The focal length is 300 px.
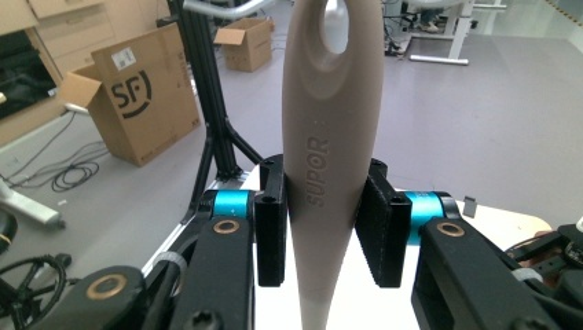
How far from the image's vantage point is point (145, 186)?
158.6cm

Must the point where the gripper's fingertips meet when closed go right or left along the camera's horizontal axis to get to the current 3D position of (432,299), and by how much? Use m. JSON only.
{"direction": "right", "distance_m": 0.025}

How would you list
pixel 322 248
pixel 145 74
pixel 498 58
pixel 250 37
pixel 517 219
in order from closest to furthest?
pixel 322 248, pixel 517 219, pixel 145 74, pixel 250 37, pixel 498 58

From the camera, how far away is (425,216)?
82 mm

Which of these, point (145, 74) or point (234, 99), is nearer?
point (145, 74)

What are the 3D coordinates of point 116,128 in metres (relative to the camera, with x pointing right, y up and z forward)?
(-0.935, 0.194, 1.580)

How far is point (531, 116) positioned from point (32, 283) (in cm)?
277.0

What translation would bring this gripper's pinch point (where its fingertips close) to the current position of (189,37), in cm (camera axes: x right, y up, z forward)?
(-41.0, 50.3, 104.4)

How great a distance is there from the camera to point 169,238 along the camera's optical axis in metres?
1.29

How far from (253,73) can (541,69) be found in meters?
2.48

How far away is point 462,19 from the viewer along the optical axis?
2.49 meters

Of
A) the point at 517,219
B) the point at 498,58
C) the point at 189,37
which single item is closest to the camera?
the point at 517,219

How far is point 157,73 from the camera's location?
1.61 m

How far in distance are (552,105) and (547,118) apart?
0.23m

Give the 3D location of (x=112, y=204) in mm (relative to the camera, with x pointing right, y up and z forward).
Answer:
(-904, -197, 1493)

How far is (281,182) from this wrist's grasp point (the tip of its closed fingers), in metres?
0.03

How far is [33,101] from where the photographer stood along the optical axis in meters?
2.10

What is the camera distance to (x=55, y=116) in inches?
87.42

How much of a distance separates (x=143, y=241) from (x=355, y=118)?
1.44 m

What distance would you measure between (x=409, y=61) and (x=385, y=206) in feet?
10.03

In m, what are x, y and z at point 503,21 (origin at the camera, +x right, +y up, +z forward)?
(2.603, 1.764, 3.631)

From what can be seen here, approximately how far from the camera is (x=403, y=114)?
80.09 inches

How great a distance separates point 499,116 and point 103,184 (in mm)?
2468

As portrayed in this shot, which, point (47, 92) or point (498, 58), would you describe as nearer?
point (47, 92)

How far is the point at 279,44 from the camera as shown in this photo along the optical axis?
3247 mm

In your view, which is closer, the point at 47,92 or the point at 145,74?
the point at 145,74

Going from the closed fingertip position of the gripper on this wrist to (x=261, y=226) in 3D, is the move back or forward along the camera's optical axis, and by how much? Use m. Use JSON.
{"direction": "back", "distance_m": 0.032}
